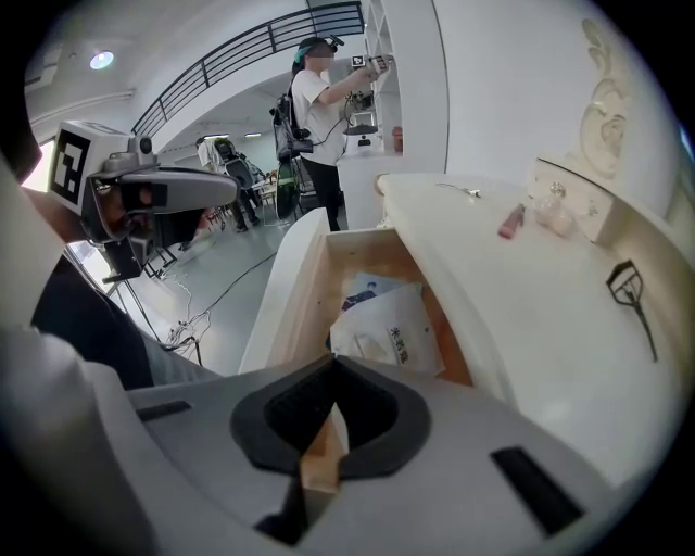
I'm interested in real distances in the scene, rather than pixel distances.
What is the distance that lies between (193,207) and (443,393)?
0.685 feet

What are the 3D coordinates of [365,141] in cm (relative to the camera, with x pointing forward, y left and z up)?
(172.1, -31.6, 173.0)

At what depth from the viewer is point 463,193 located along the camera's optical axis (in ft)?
0.653

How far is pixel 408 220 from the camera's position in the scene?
0.157 metres

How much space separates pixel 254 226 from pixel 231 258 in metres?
0.802

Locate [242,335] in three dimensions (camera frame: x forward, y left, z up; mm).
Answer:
(1029, 693, -407)

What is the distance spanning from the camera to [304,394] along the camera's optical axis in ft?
0.234

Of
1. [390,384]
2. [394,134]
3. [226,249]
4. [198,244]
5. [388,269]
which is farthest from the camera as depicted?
[198,244]

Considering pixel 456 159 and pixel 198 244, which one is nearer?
pixel 456 159

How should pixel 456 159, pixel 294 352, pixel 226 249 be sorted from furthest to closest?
pixel 226 249
pixel 456 159
pixel 294 352

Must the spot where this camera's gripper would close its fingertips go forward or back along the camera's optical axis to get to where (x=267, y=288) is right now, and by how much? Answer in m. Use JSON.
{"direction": "forward", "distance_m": 0.055}

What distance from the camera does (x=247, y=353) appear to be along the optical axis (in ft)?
0.359

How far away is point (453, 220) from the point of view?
0.144 metres

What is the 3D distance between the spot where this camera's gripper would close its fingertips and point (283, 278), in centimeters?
9.7

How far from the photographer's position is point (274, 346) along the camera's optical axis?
0.114 meters

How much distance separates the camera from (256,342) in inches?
4.57

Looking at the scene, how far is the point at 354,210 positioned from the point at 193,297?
5.782ft

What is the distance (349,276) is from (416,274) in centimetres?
12.2

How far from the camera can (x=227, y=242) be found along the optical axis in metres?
2.094

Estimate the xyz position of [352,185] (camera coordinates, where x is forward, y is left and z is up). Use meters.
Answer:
(0.842, -0.066, 0.517)

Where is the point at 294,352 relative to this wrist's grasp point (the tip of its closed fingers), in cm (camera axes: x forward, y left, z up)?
(2.9, 3.4, -1.4)

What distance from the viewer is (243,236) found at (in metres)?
2.138

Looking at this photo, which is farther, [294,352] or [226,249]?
[226,249]

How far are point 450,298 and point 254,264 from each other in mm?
1783

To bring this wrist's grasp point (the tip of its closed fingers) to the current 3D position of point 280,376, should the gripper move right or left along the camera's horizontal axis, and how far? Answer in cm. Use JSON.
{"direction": "left", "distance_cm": 2.4}

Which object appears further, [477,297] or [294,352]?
[294,352]

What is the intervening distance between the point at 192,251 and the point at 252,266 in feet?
5.575
